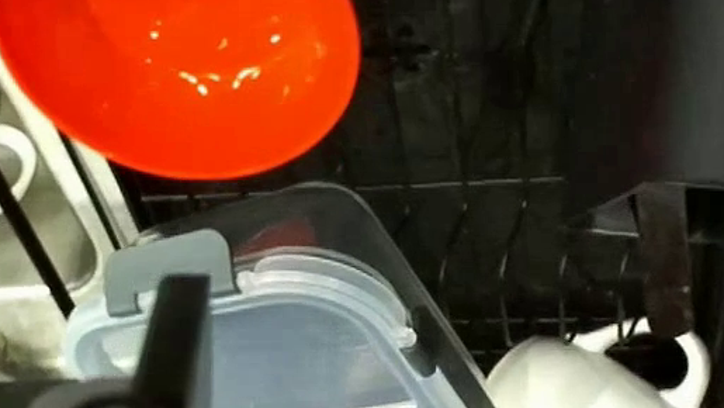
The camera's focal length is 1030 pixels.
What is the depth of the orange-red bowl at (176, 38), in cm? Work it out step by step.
Actual span ≈ 13.8 cm
Edge pixels: (5, 58), (352, 10)
Span in pixels = √((352 - 5)² + (58 - 10)²) = 350 px
Distance = focal length × actual span / span in pixels = 1030 × 13.8 / 350 = 40.6 cm
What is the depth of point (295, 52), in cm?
41.3
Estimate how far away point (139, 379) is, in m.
0.125
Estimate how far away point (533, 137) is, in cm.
47.4
